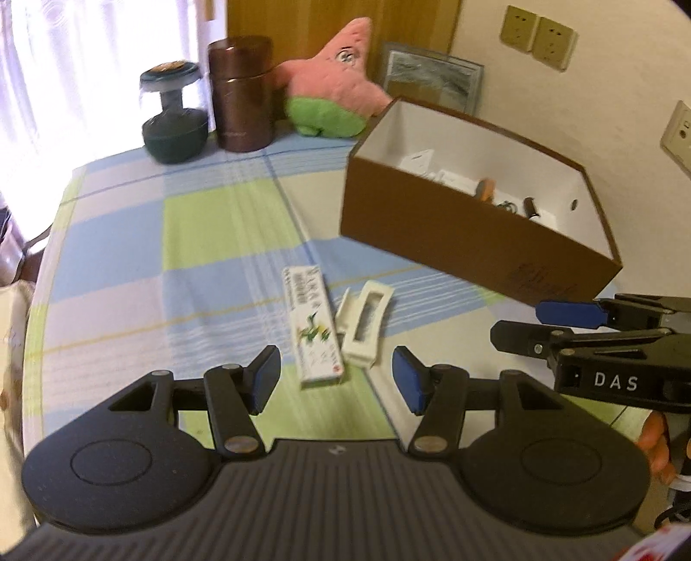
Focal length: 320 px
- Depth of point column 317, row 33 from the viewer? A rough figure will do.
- 0.48 m.
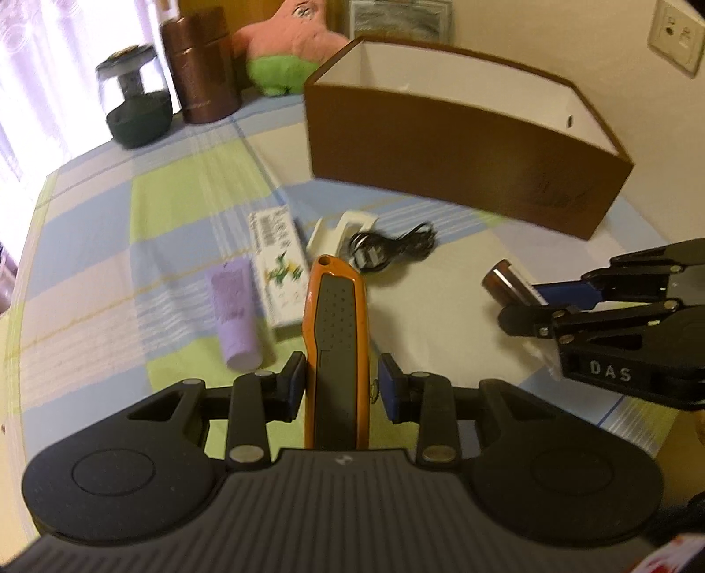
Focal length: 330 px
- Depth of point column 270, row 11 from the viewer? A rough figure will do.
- 0.44 m.
